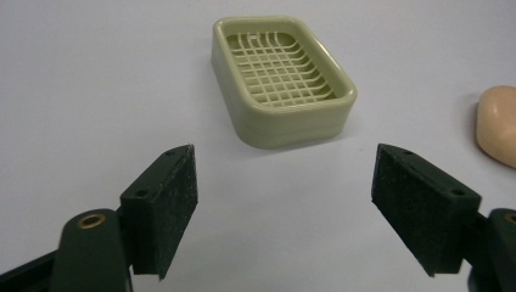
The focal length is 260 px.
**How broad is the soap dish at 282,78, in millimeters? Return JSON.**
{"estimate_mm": 89}

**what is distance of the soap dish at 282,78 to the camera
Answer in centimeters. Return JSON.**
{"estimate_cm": 20.9}

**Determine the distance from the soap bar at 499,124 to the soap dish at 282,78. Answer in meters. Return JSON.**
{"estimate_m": 0.168}

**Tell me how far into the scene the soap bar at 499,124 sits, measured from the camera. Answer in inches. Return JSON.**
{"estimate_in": 7.8}

